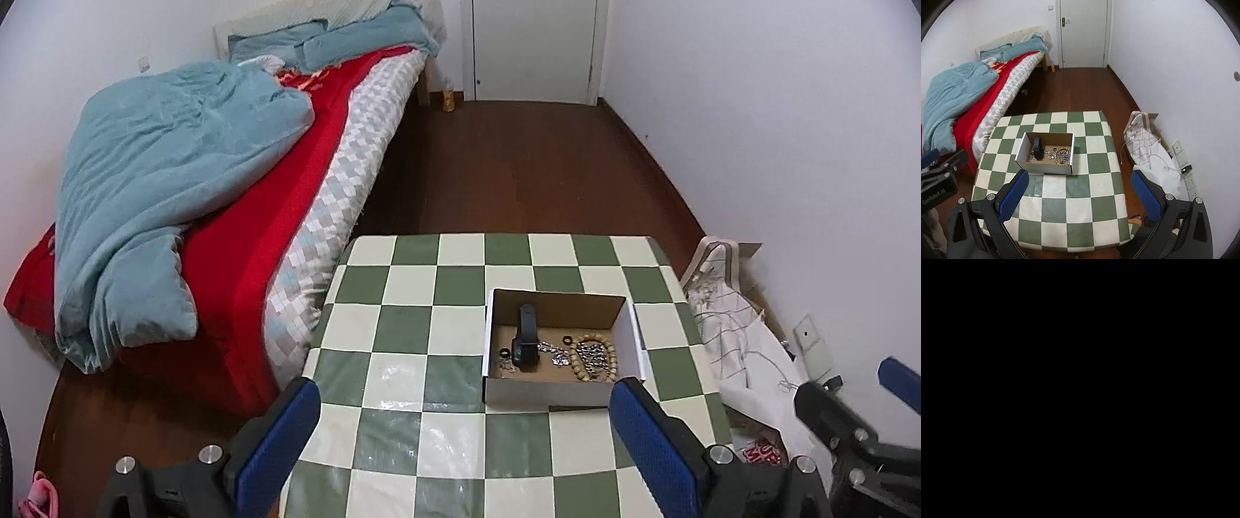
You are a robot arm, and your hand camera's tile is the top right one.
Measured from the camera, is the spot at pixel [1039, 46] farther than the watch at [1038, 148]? yep
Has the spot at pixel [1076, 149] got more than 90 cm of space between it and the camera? nope
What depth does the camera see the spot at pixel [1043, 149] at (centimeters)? about 45.1 cm
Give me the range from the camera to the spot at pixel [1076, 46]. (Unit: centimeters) about 178.6 cm
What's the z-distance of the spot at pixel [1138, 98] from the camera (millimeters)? about 1198 mm
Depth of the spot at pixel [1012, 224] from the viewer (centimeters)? about 26.7 cm
